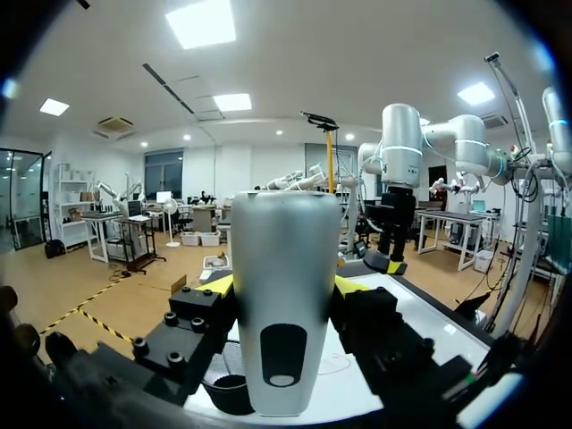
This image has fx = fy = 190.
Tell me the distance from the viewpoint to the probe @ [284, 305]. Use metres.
The camera is 0.075 m from the probe @ [284, 305].
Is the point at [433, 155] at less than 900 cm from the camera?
yes
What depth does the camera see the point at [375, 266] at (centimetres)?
Looks like 36.5 cm.
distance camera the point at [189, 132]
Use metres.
The camera is 3.760 m from the point at [189, 132].
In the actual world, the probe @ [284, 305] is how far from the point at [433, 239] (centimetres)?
About 502.3 cm.
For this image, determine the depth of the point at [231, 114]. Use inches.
Looks like 130.4 in.
